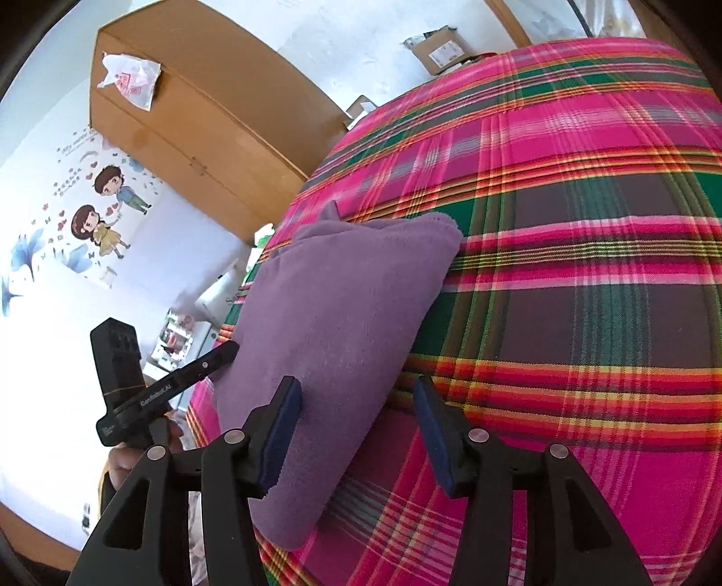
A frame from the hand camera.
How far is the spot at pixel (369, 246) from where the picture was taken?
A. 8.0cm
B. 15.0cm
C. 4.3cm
B
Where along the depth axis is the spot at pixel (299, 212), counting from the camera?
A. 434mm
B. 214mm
A
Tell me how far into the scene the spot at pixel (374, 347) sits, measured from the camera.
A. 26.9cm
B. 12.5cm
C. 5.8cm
B
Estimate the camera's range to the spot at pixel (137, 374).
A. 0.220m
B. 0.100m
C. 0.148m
A
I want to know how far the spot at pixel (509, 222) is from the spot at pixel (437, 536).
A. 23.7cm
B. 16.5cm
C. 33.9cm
B
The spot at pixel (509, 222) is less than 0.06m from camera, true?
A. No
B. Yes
A
